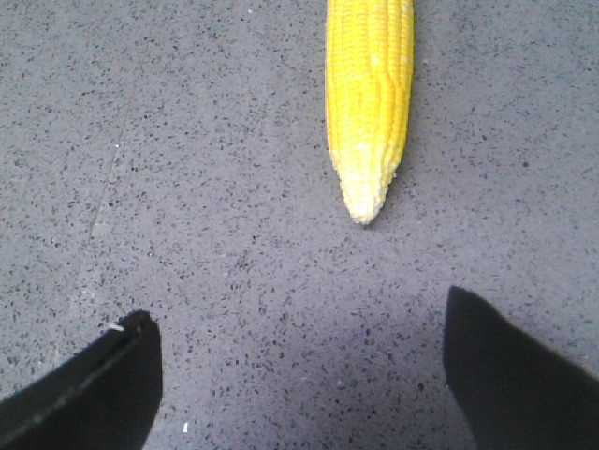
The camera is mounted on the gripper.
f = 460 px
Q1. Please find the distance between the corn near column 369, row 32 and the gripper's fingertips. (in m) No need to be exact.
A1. 0.19 m

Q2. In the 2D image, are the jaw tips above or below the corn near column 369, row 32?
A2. below

